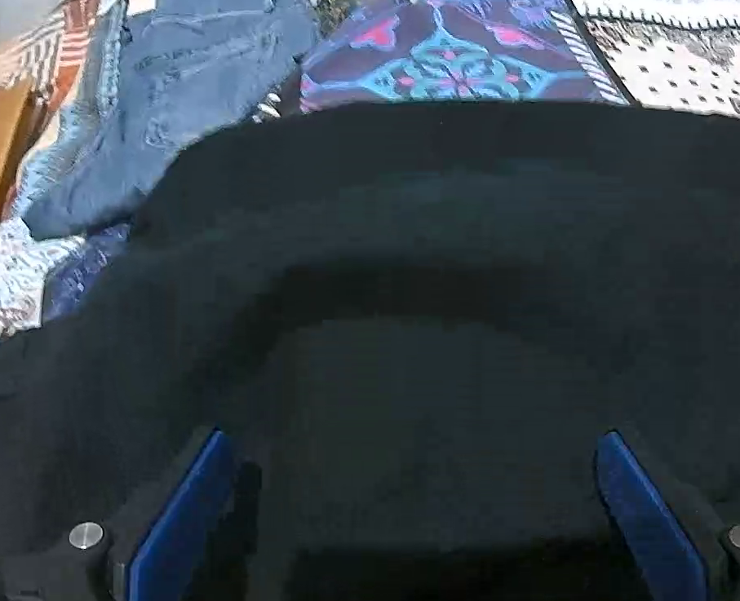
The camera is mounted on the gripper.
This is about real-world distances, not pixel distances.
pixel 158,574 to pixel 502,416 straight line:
91 mm
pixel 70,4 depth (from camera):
713 mm
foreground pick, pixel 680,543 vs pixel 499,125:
pixel 680,543
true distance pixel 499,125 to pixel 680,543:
180 mm
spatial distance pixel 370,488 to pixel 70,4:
1033 mm
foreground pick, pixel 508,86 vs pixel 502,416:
pixel 502,416
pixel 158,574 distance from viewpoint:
68 mm
